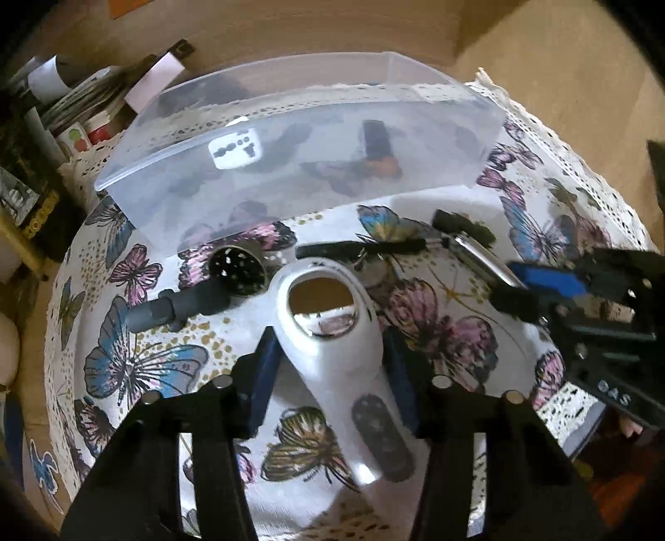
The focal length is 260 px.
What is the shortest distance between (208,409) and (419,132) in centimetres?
16.6

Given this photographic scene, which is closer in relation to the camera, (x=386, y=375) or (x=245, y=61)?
(x=386, y=375)

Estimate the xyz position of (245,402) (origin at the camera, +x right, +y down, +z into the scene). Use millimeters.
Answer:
(-27, 42, 69)

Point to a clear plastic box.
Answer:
(291, 137)

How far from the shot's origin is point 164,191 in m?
0.106

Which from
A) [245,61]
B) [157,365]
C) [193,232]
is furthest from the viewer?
[245,61]

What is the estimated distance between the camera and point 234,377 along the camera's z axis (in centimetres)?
7.9

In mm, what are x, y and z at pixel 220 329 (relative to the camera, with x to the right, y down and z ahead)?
(-59, 32, 124)

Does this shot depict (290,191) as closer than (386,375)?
No

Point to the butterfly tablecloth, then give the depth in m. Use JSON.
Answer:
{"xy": [137, 366], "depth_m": 0.107}

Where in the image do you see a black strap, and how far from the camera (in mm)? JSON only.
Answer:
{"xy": [362, 248], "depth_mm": 151}

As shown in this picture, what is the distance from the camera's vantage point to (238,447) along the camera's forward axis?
0.305 feet

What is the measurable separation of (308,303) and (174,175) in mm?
90

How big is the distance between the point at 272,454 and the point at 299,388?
36 millimetres

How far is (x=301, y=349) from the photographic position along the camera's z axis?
0.287 ft

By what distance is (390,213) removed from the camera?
0.549 ft

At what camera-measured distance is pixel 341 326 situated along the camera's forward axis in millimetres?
91

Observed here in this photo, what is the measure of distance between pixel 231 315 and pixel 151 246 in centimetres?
8.7

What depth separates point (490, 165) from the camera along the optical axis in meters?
0.210

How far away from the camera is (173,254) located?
0.146m
